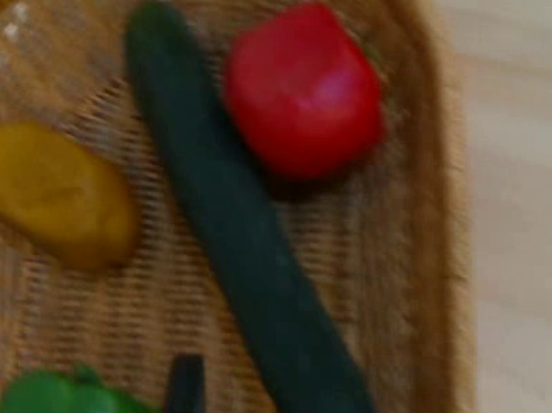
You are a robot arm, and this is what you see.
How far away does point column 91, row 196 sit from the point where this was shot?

37.8 cm

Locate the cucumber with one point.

column 252, row 261

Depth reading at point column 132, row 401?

35.6 cm

